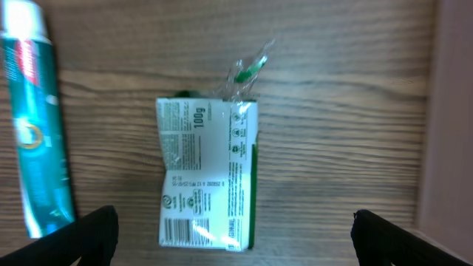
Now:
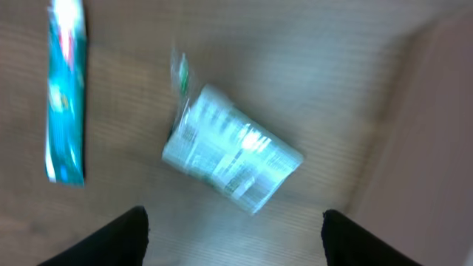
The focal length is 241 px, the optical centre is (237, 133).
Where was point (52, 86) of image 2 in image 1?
[18, 119]
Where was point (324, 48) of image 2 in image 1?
[337, 2]
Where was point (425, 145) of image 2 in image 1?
out of view
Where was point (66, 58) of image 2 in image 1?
[29, 75]
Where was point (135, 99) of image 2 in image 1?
[125, 114]
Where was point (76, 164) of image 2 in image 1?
[65, 213]
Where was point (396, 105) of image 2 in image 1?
[439, 49]
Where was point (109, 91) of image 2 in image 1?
[92, 111]
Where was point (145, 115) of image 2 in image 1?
[141, 131]
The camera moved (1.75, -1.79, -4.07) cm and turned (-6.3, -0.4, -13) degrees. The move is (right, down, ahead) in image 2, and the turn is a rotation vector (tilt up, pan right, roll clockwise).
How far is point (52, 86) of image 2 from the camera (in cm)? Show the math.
Same point in image 1: (18, 119)
Lens distortion: small
With the camera's turn undone = (18, 119) rotated by (6.3, 0.4, 13) degrees = (28, 43)
Parallax in y = 43 - 86 = -43 px
Pixels from centre = 43 - 133 = -90 px
Depth = (focal length * move down - pixels from centre * move ahead) / parallax = (241 * (-1.79) - (-90) * (-4.07)) / (-43) = (-431.39 - 366.3) / (-43) = -797.69 / (-43) = 18.6 cm
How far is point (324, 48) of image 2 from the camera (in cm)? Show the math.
Same point in image 1: (337, 2)
Lens distortion: small
With the camera's turn undone = (337, 2) rotated by (6.3, 0.4, 13) degrees = (377, -6)
Parallax in y = -6 - 48 = -54 px
Pixels from centre = -6 - 133 = -139 px
Depth = (focal length * move down - pixels from centre * move ahead) / parallax = (241 * (-1.79) - (-139) * (-4.07)) / (-54) = (-431.39 - 565.73) / (-54) = -997.12 / (-54) = 18.5 cm
